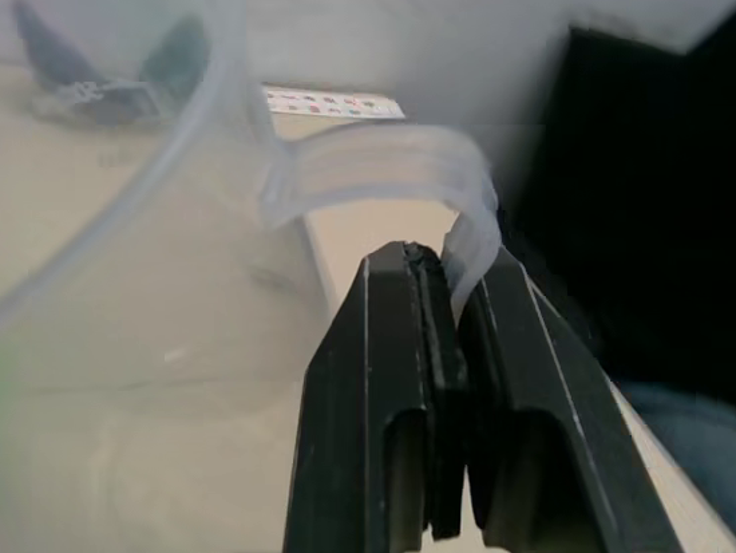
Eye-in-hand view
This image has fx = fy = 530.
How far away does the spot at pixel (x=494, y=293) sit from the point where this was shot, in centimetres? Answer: Estimated at 6.6 cm.
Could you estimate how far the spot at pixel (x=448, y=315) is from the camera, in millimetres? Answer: About 67 mm from the camera.
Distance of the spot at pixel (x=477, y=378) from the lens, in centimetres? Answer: I'd say 6.2 cm.
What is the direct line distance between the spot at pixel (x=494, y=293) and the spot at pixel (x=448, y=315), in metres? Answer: 0.006 m
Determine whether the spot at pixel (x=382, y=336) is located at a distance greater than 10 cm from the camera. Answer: No
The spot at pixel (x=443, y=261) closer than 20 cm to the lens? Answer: Yes
